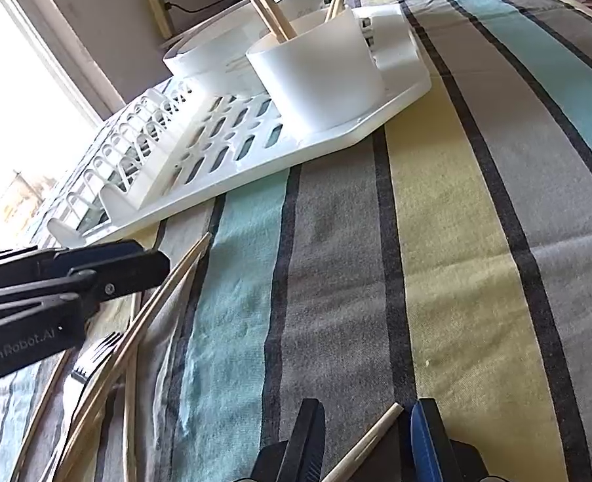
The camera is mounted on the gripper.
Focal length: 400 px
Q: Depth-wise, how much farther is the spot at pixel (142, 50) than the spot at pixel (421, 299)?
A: About 1089 millimeters
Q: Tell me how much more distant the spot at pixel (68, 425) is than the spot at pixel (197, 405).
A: About 27 millimeters
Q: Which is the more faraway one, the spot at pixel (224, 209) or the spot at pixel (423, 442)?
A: The spot at pixel (224, 209)
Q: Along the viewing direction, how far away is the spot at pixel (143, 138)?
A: About 425 millimeters
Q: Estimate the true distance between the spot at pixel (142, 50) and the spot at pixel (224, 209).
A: About 1290 millimeters
